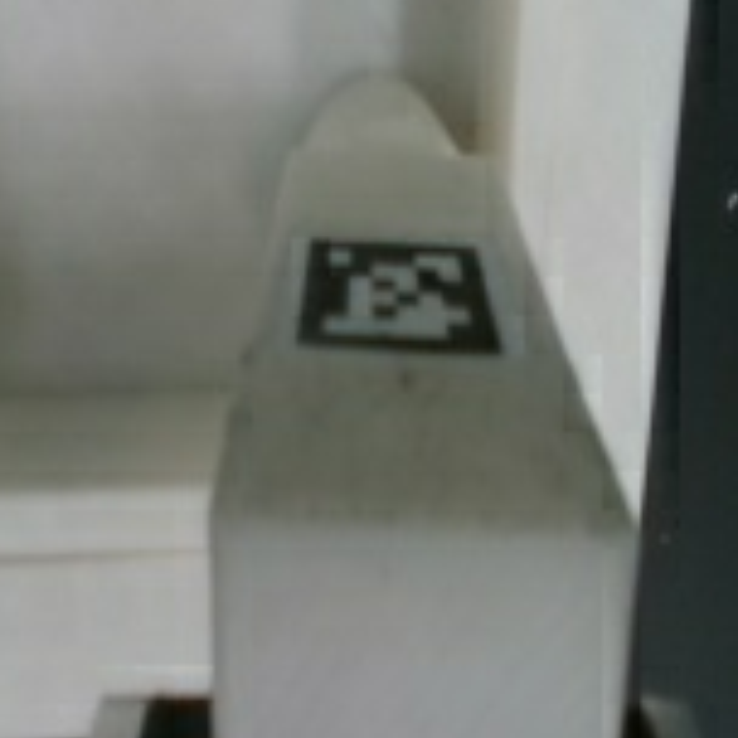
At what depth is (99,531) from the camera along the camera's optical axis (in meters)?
0.128

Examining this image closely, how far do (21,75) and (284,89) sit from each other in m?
0.047

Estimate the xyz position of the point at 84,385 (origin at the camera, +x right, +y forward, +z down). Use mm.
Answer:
(-55, 147, 2)

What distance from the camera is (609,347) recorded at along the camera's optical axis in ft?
0.430

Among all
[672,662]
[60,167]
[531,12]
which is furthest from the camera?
[672,662]

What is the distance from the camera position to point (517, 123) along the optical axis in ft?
0.398

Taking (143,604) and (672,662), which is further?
(672,662)

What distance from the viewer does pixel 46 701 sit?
0.134m

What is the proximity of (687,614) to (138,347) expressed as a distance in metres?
0.126

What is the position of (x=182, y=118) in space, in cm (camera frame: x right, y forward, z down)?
(-3.4, 14.0, -2.6)

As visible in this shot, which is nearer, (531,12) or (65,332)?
(531,12)

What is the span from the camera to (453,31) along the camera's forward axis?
142mm

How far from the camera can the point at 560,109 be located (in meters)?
0.122

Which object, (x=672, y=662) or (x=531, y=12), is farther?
(x=672, y=662)

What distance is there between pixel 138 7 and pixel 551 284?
0.252 feet

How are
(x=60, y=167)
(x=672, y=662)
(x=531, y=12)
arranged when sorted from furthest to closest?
(x=672, y=662), (x=60, y=167), (x=531, y=12)

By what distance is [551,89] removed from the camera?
12.1 centimetres

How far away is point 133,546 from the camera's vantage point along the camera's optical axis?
0.424ft

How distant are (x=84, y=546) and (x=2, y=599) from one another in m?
0.015

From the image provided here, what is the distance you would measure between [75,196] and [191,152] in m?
0.022

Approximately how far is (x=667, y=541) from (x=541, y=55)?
84mm

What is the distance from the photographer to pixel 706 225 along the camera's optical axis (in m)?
0.161

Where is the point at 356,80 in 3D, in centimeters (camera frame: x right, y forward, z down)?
(-0.2, 14.1, -3.0)
